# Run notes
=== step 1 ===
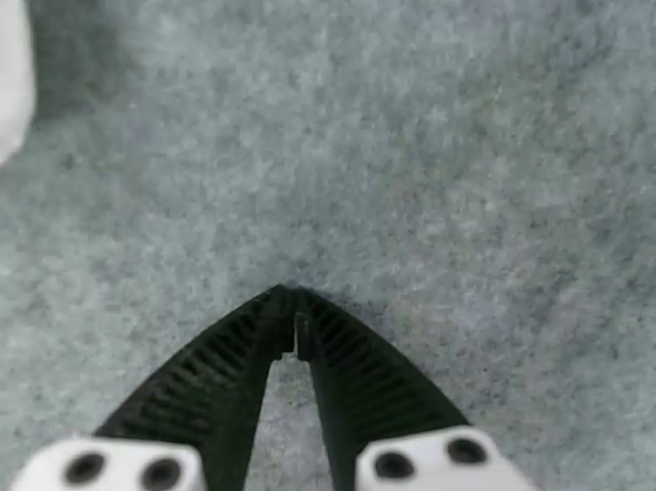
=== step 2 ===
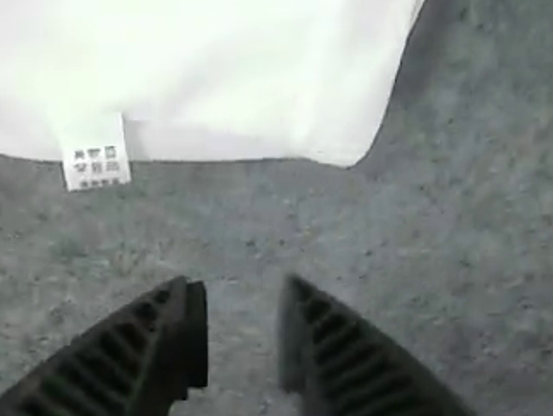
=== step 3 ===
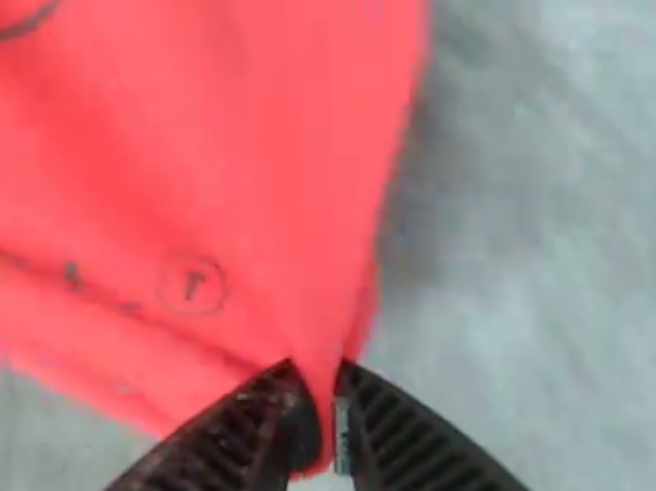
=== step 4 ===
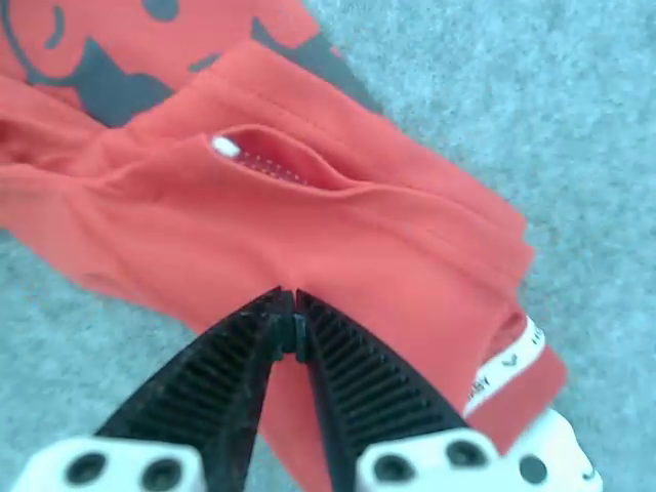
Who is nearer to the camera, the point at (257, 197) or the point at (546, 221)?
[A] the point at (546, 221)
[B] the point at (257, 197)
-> [B]
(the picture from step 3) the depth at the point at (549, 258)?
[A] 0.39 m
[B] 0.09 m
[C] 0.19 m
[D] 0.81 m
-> [C]
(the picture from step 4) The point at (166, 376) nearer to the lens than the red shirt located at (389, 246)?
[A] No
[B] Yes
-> [B]
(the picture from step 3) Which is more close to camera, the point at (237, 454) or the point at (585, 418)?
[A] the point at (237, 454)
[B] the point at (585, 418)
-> [A]
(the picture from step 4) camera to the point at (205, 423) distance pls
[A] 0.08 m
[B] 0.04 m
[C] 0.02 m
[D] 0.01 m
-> [A]
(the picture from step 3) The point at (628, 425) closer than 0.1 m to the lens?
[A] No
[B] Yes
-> [A]
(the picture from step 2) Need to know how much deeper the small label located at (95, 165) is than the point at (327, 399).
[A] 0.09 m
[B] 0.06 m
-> [A]
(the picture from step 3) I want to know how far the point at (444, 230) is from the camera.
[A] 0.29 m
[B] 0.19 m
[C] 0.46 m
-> [B]
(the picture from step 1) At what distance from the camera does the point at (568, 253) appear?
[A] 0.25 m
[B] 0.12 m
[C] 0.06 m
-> [B]
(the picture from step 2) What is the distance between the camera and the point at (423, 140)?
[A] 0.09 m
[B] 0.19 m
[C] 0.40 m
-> [B]
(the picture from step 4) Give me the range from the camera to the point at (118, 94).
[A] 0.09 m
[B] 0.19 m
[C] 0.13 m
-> [C]
